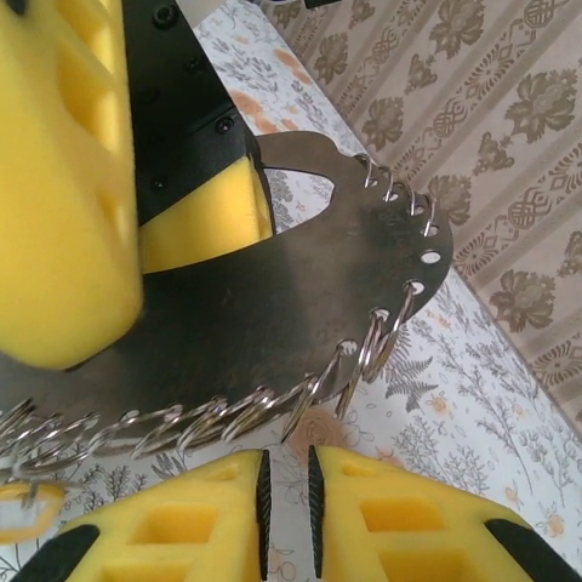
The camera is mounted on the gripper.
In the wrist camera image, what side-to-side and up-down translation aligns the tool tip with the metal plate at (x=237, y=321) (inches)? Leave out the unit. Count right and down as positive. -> (0, -1)
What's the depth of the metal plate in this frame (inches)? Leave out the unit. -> 4
